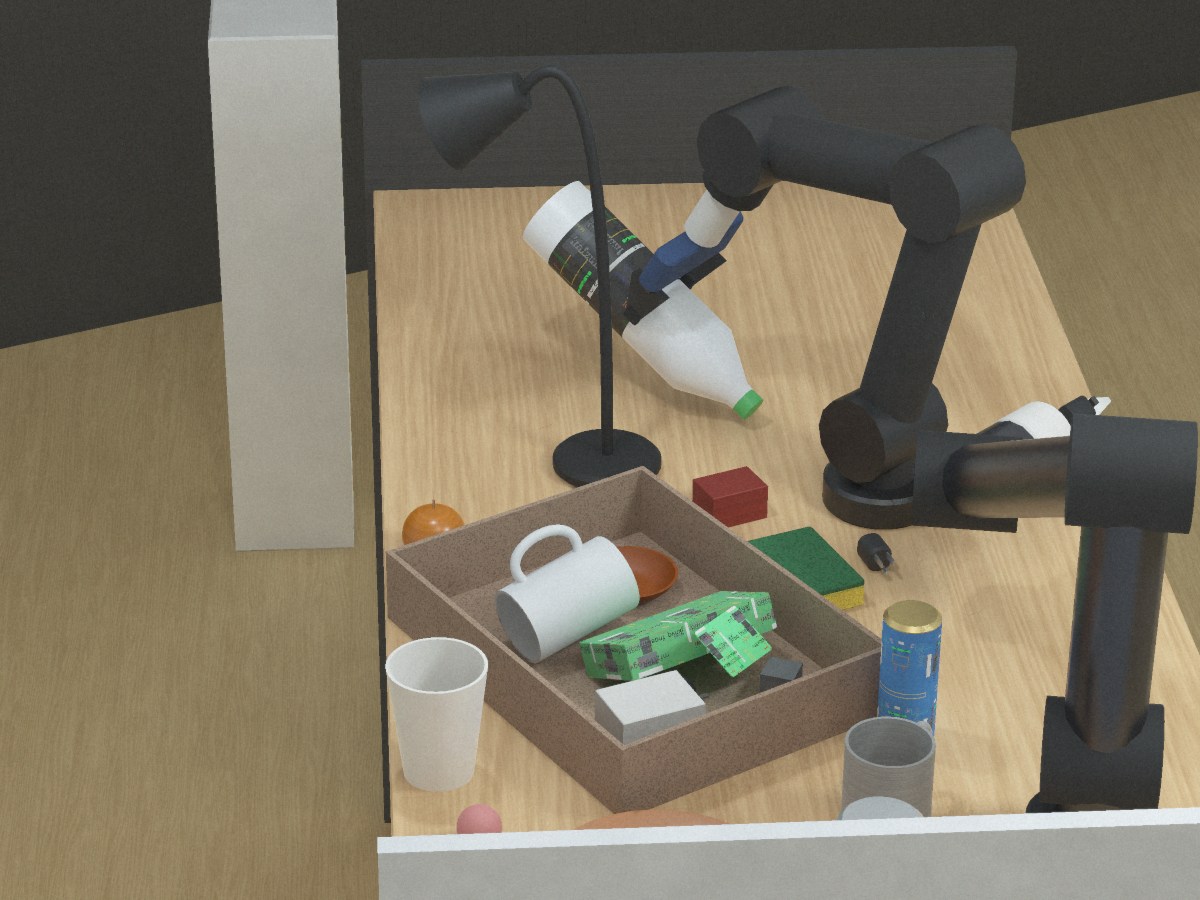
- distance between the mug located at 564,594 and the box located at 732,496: 1 foot.
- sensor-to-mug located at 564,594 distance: 10 feet.
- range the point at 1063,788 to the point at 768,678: 1 foot.
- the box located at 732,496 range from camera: 11 feet.
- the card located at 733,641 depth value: 10 feet.
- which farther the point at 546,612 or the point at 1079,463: The point at 546,612.
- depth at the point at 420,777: 10 feet.
